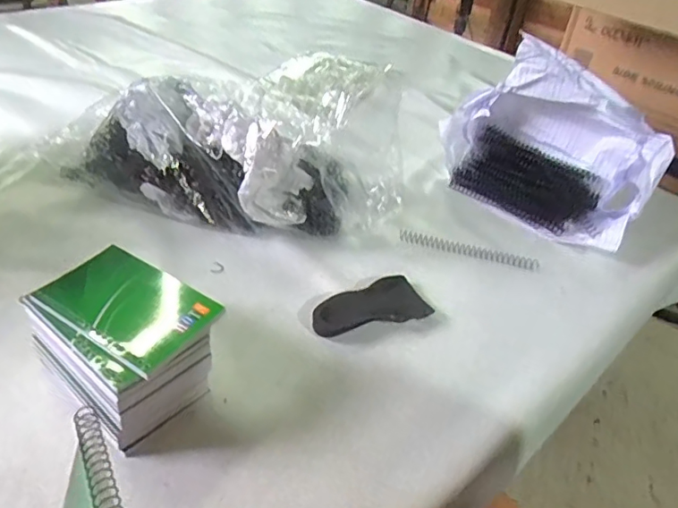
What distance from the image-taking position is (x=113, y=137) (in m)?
0.57

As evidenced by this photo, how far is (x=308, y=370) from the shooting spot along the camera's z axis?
47.1 centimetres

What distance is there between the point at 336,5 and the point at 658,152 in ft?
2.93

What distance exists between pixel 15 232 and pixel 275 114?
319 millimetres

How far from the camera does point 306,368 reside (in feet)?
1.55

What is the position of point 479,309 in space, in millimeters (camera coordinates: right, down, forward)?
(147, 58, 561)

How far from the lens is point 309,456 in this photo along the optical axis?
0.41 metres

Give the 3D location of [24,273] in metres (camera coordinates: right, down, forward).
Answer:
(-0.313, 0.019, 0.534)

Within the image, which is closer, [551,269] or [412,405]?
[412,405]

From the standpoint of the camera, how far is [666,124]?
74.4 cm

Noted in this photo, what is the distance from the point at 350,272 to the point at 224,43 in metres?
0.87

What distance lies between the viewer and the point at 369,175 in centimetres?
64.2

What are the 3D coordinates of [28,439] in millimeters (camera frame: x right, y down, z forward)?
(-233, 139, 402)

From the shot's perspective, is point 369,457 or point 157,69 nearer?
point 369,457

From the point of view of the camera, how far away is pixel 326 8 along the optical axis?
127.3cm

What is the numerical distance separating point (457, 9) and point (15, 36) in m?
1.81

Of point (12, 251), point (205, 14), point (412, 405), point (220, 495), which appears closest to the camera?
point (220, 495)

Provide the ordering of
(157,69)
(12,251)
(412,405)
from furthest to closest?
(157,69) > (12,251) > (412,405)

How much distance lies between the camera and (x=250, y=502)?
38.2cm

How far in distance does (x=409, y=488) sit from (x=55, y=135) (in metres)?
0.50

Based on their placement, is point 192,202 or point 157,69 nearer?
point 192,202

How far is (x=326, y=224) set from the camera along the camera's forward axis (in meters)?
0.59

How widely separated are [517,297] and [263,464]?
0.33 meters
